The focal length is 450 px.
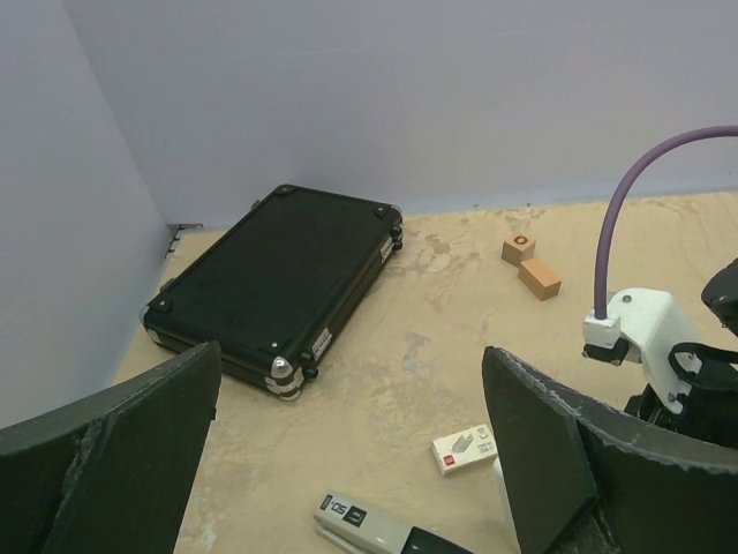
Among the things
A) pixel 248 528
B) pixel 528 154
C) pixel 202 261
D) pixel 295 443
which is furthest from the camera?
pixel 528 154

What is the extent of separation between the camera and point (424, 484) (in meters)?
0.40

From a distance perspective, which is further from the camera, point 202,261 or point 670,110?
point 670,110

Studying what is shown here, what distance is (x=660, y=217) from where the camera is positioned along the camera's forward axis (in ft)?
2.12

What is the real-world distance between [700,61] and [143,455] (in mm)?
756

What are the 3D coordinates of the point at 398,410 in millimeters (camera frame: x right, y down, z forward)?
(22, 131, 455)

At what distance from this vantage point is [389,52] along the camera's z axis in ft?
1.89

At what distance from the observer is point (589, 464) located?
0.08 m

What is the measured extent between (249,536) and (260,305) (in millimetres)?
223

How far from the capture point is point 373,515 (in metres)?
0.34

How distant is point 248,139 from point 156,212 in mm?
206

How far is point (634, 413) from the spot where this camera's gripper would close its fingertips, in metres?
0.24

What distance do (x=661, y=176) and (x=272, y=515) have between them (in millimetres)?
714

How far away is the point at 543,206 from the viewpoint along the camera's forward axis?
2.267 ft

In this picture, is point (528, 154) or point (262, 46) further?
point (528, 154)

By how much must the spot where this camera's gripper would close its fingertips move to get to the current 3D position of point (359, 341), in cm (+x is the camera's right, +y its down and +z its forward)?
(-1.2, 4.6, 37.7)

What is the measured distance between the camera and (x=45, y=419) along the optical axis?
83mm

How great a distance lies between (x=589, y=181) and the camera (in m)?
0.70

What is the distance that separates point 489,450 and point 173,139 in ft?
1.94

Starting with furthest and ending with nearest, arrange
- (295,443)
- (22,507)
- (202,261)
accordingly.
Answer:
(202,261)
(295,443)
(22,507)

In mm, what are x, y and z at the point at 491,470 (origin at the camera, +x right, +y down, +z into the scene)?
(104, 171, 403)

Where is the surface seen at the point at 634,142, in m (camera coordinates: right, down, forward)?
(0.382, -0.204, 0.657)

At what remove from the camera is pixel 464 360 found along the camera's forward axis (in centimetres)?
49.4

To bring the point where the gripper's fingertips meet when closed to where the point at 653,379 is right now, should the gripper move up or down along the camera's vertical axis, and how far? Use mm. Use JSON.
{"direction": "down", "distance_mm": 37}

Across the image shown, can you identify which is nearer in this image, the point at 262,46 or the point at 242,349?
the point at 242,349

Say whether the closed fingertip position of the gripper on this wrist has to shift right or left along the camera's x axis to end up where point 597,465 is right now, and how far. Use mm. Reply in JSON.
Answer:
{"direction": "right", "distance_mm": 46}
